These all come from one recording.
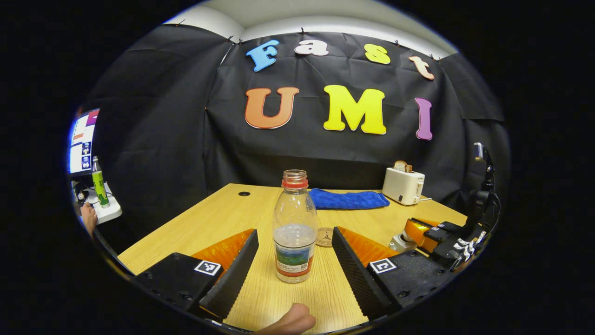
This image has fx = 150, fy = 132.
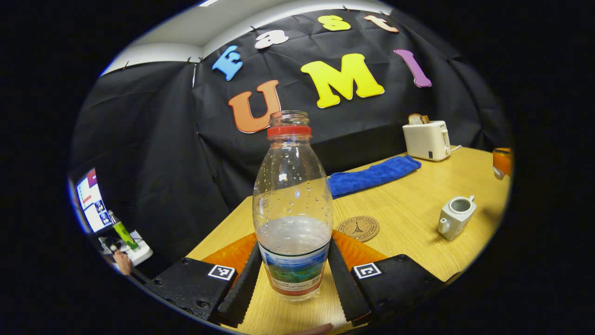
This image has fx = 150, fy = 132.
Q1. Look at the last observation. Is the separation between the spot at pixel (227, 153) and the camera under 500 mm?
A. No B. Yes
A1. A. No

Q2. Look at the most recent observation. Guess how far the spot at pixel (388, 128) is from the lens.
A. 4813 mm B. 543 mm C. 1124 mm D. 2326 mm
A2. B. 543 mm

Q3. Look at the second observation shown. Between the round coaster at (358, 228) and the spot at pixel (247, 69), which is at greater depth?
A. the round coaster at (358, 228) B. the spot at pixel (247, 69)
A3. B. the spot at pixel (247, 69)

